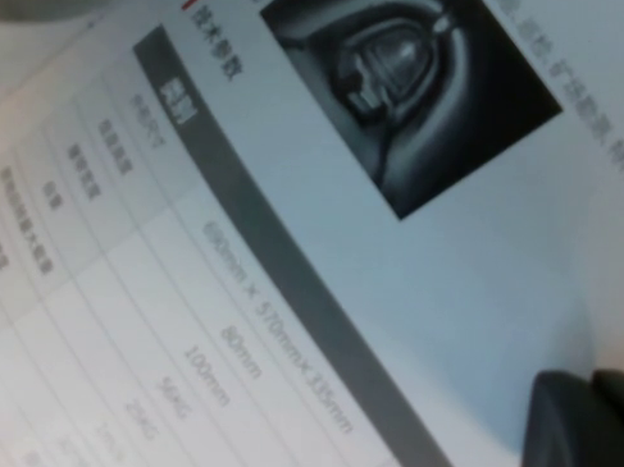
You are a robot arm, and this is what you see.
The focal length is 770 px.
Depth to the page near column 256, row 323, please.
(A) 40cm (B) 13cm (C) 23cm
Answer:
B
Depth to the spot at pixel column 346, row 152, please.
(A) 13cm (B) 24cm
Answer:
A
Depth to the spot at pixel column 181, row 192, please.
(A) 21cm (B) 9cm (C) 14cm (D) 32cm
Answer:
C
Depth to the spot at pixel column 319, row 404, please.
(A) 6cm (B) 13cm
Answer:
B
